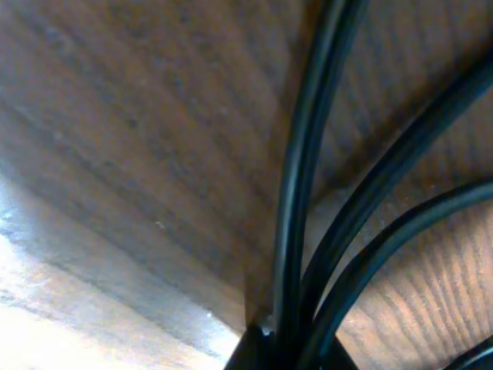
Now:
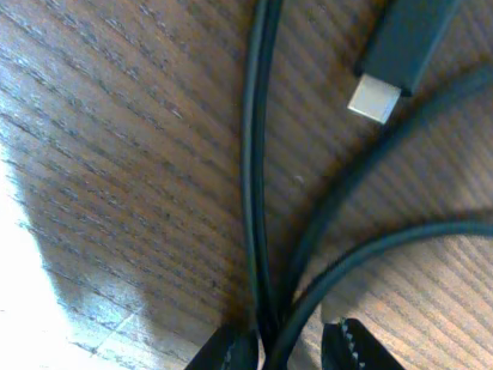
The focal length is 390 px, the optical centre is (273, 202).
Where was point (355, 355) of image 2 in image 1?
on the gripper
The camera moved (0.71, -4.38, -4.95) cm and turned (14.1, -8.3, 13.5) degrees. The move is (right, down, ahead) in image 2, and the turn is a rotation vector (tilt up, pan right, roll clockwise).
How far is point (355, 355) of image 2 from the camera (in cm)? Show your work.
Same point in image 1: it moves with the camera, so can't triangulate
Depth by eye ≈ 7.4 cm
